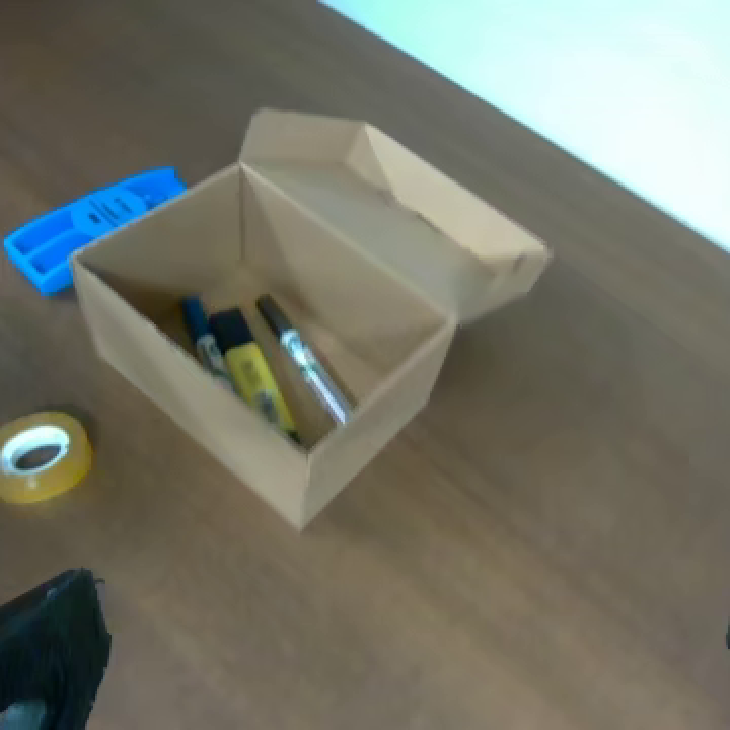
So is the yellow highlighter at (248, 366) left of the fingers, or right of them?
left

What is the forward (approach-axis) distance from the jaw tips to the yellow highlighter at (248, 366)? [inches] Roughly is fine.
about 14 inches

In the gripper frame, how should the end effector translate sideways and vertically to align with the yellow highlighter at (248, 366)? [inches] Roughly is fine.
left 5 inches / down 5 inches

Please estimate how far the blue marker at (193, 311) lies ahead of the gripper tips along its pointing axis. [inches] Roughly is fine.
about 15 inches

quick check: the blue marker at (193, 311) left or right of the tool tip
left

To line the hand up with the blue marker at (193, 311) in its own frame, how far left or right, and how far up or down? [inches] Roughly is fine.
left 7 inches / down 4 inches

